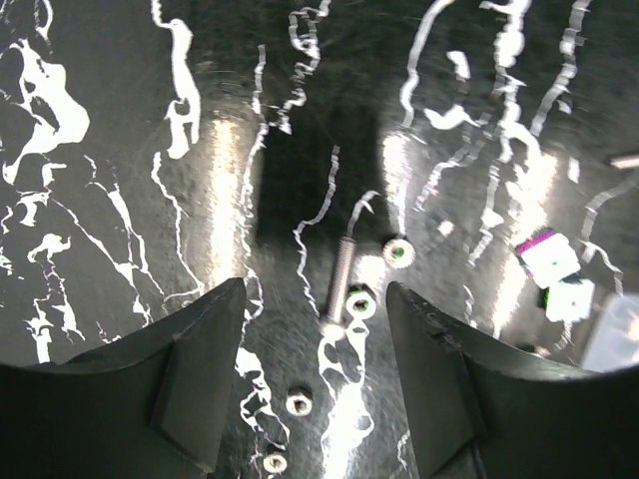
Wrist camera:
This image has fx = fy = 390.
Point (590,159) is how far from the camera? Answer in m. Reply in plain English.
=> It's roughly 0.166 m from the lens.
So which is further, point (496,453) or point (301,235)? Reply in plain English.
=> point (301,235)
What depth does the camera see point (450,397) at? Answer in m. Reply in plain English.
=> Its depth is about 0.082 m.
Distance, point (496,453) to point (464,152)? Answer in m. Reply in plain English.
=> I get 0.128 m.
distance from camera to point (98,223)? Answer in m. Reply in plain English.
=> Roughly 0.174 m from the viewpoint.
